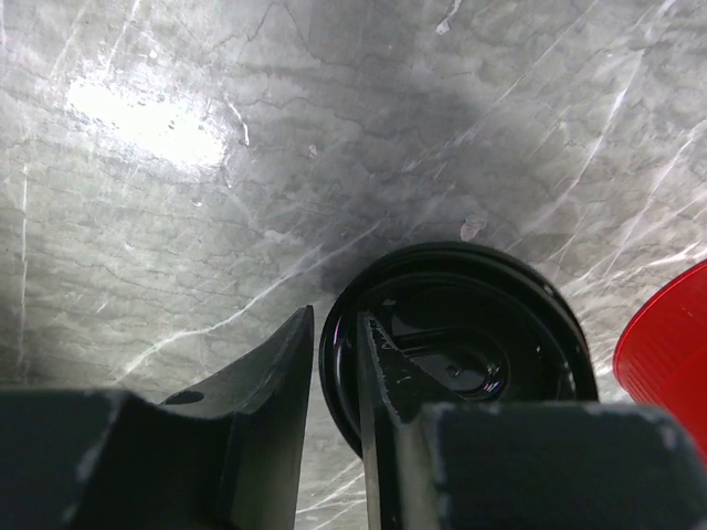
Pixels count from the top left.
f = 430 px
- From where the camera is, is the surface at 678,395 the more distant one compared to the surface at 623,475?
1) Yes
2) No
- 1
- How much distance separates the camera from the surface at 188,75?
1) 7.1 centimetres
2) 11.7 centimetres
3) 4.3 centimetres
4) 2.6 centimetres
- 2
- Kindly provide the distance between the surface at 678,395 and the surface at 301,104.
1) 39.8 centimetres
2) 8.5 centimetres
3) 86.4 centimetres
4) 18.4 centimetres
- 4
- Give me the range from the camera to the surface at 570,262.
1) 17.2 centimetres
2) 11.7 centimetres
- 1
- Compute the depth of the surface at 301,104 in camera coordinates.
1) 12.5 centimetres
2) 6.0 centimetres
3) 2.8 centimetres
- 1
